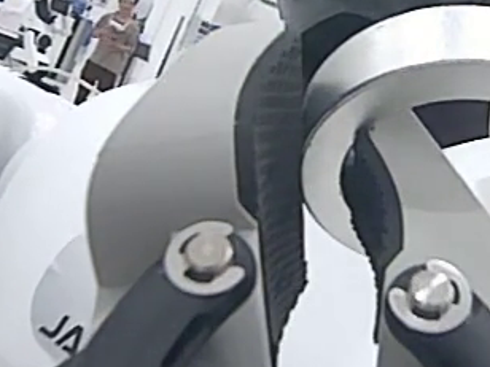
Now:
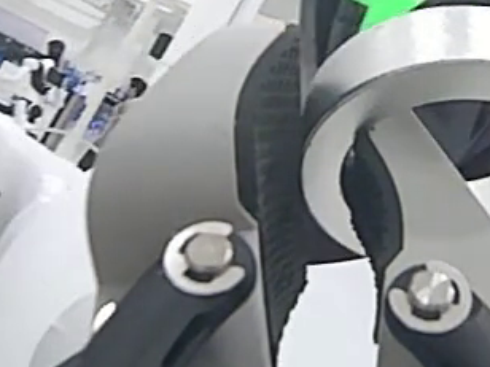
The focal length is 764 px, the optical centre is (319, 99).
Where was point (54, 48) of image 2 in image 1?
out of view
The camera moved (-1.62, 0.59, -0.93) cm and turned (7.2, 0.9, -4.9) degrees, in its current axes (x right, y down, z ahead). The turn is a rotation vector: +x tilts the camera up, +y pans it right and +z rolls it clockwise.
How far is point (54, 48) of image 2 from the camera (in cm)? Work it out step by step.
Same point in image 1: out of view, so can't triangulate
Depth ≈ 672.4 cm
